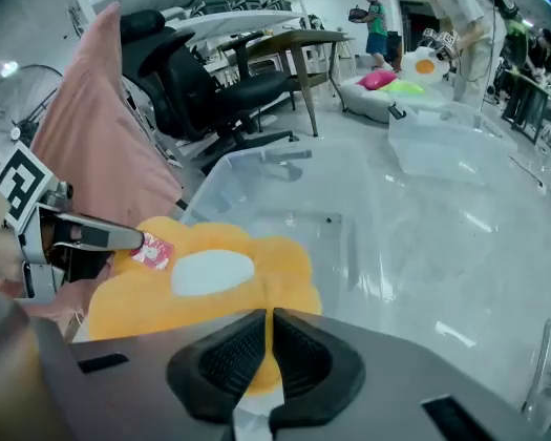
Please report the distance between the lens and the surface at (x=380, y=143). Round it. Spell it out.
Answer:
eighty-three centimetres
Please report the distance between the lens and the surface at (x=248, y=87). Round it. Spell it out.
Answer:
forty-five centimetres
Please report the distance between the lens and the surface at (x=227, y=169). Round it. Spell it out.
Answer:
fifty-two centimetres
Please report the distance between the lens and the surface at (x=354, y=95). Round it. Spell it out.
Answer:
ninety-eight centimetres
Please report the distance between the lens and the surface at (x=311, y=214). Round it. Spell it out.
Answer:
sixty-two centimetres
